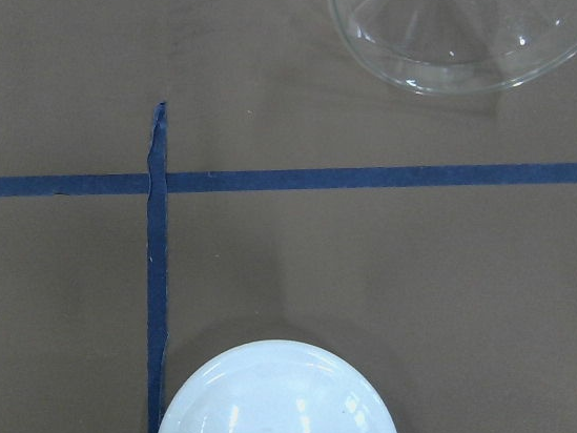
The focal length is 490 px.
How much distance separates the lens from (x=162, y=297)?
22.8 centimetres

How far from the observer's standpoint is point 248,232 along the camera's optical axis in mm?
231

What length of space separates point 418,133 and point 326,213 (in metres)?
0.059

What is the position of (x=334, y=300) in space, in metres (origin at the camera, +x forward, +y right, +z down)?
(0.230, 0.022, 0.039)

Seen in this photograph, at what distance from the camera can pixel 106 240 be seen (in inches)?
9.04

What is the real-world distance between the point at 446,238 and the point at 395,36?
0.101m

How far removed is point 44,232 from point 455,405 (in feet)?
0.682

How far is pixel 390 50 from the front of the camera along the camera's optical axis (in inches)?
9.43

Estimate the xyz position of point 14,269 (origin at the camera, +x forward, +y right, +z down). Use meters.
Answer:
(0.228, -0.130, 0.025)

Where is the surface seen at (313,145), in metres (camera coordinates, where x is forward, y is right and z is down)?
(0.235, 0.012, -0.034)

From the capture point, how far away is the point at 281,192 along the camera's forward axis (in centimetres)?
23.3

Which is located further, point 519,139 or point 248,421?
point 519,139

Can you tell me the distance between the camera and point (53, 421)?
224 millimetres

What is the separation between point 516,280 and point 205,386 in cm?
15.1

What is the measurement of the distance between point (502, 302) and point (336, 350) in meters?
0.081

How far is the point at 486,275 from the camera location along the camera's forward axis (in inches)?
9.16

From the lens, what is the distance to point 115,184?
0.759 ft

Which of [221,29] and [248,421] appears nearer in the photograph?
[248,421]

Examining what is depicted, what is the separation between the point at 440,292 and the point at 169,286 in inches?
5.00

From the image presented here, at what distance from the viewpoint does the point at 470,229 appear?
23.4 cm
